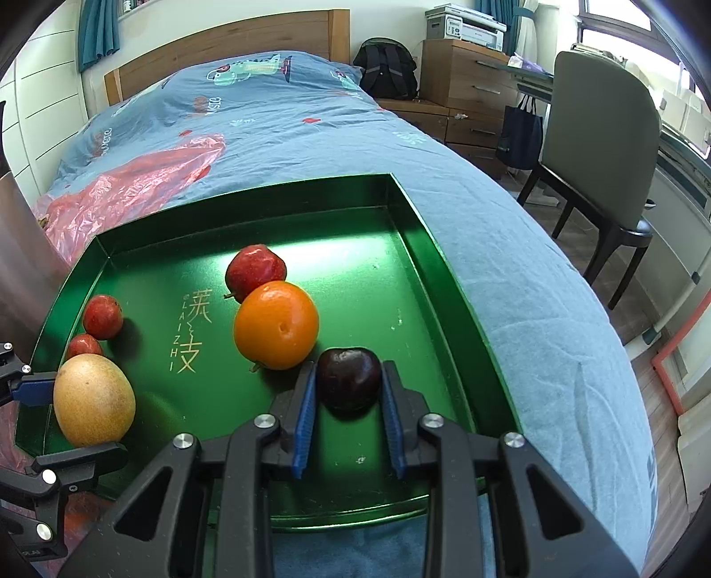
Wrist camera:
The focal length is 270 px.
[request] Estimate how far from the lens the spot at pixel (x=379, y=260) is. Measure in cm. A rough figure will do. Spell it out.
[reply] eighteen centimetres
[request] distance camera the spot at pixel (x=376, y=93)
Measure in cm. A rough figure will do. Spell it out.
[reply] one hundred thirteen centimetres
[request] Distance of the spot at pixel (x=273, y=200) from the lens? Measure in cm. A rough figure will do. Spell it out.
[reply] twenty centimetres
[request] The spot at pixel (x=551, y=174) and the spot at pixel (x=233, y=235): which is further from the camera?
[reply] the spot at pixel (x=551, y=174)
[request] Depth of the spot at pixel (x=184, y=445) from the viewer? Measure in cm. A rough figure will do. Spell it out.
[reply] six centimetres
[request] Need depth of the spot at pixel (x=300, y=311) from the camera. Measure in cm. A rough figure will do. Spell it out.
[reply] eleven centimetres
